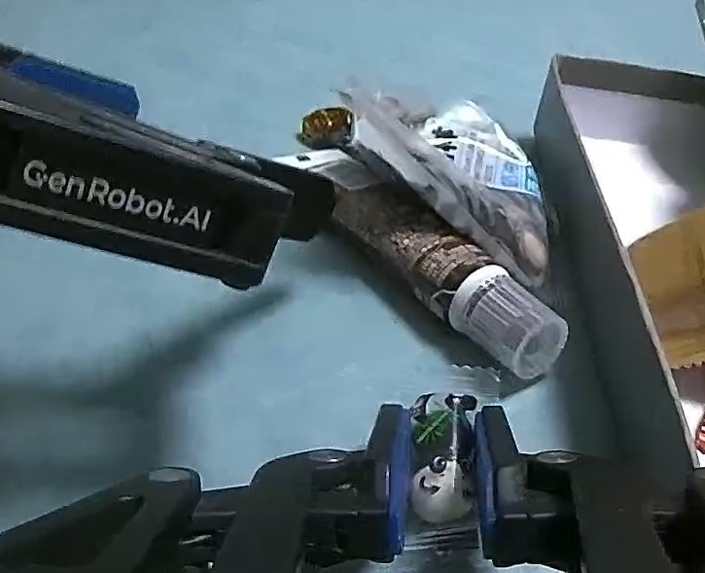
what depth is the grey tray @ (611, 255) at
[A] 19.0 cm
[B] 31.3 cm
A
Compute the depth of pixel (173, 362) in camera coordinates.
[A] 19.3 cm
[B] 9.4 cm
A
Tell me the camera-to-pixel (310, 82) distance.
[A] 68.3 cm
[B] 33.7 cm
B
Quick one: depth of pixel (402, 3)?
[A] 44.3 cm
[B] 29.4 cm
A
